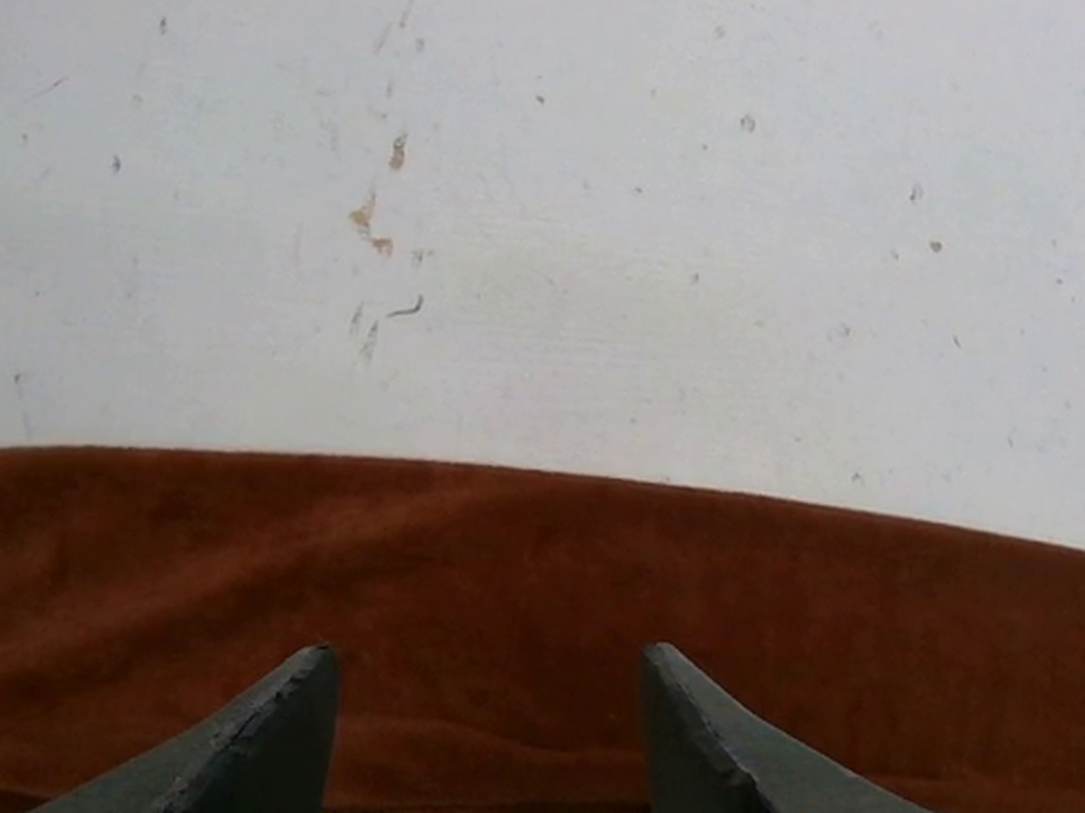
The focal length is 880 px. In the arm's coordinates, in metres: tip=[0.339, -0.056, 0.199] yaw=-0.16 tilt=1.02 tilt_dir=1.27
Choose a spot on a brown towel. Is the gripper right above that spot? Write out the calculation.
Brown towel: at (1045, 695)
Going straight down, the gripper lands at: (402, 657)
Gap right in the image ≈ 0.283 m
Gap up in the image ≈ -0.017 m
Image right, in the arm's axes = (cos(yaw), sin(yaw)) = (cos(-0.16), sin(-0.16)) = (0.987, -0.159)
Image up, in the arm's axes = (-sin(yaw), cos(yaw)) = (0.159, 0.987)
Move = gap right * image right + gap up * image up = 0.283 * (0.987, -0.159) + (-0.017) * (0.159, 0.987) = (0.277, -0.062) m
Goal = tip + move = (0.339, -0.056) + (0.277, -0.062) = (0.616, -0.118) m
Distance to move = sqrt(0.277^2 + (-0.062)^2) = 0.284 m
Lined up (within 0.02 m)? 0.284 >= 0.02, so no
